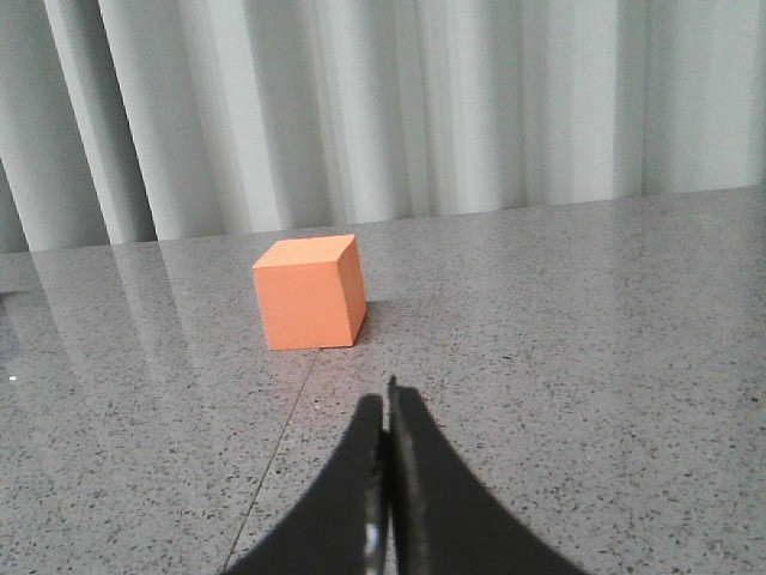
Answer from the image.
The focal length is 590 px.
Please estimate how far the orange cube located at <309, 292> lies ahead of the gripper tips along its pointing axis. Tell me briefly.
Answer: About 26.5 centimeters along the axis.
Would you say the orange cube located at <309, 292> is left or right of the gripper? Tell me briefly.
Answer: The orange cube located at <309, 292>? left.
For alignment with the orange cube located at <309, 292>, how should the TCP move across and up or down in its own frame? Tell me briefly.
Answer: Shift 5.2 centimeters to the left and 7.9 centimeters down.
